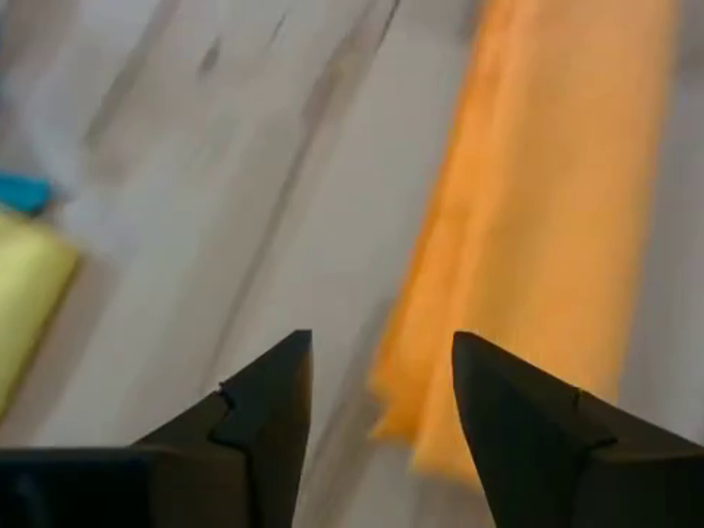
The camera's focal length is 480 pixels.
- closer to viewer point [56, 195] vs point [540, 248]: Point [540, 248].
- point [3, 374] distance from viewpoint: 20.3 centimeters.
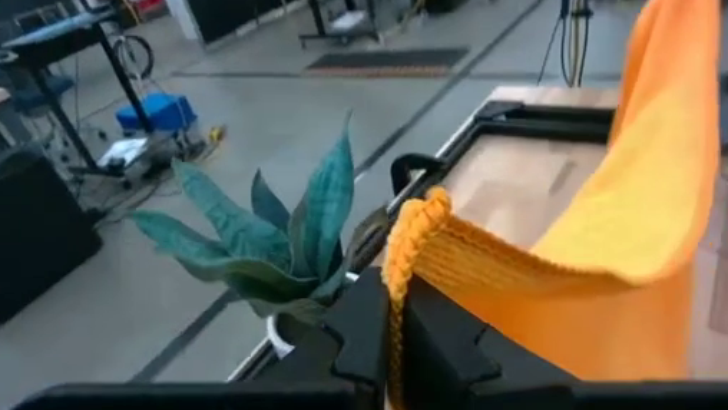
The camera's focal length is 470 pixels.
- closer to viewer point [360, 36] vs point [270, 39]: Point [360, 36].
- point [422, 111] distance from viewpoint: 286.1 centimeters.
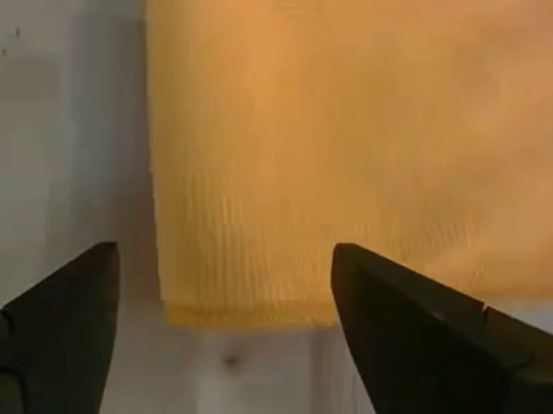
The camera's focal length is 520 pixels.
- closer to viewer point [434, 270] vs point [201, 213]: Point [201, 213].
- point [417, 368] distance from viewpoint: 8.1 centimeters.
